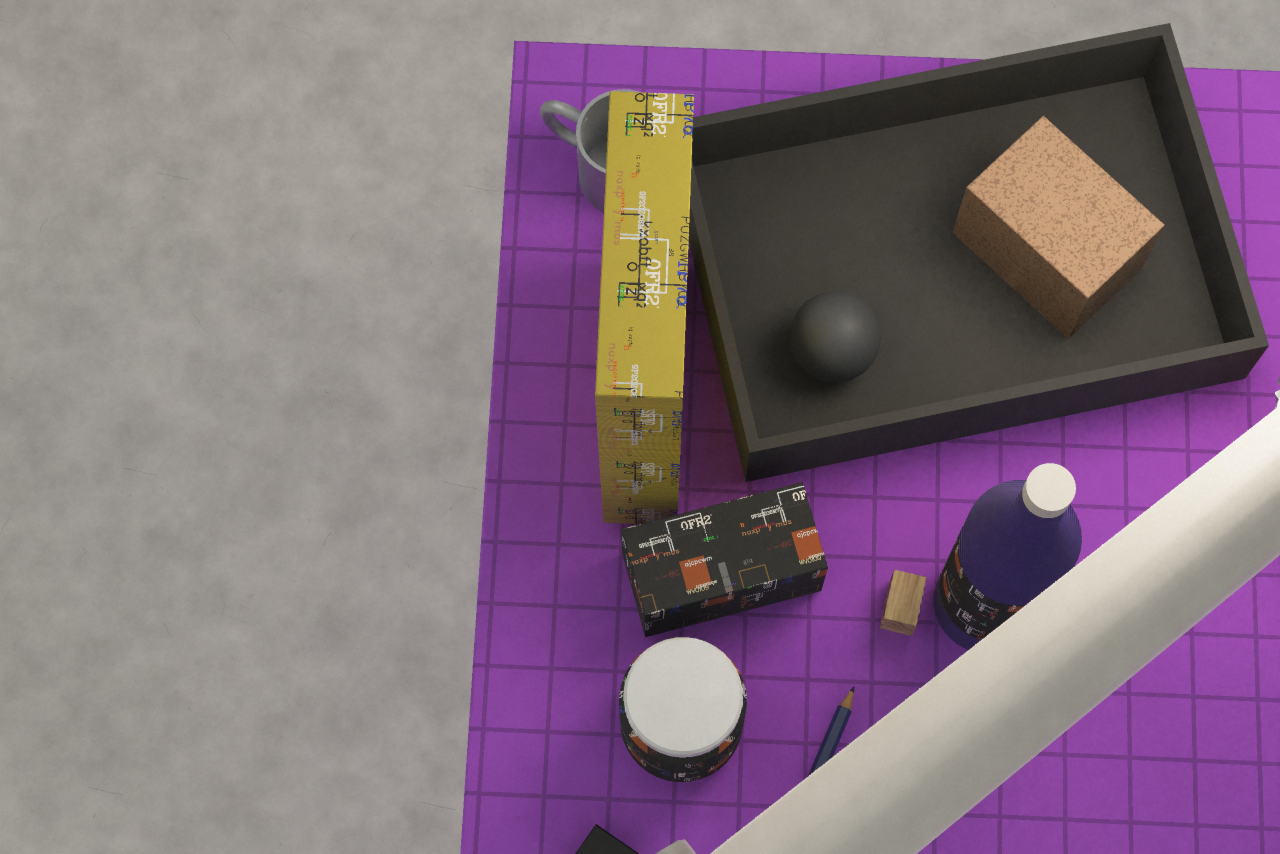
The box near 1056,227 appears at a camera distance of one hundred seventy-seven centimetres.
From the viewpoint of this photo, the surface at 1248,522 is one hundred twenty-eight centimetres away.
The distance from the camera to the block near 903,602 is one hundred seventy-five centimetres.
Seen from the camera, of the surface at 1040,677 and the bottle near 1008,553 the further one is the bottle near 1008,553.
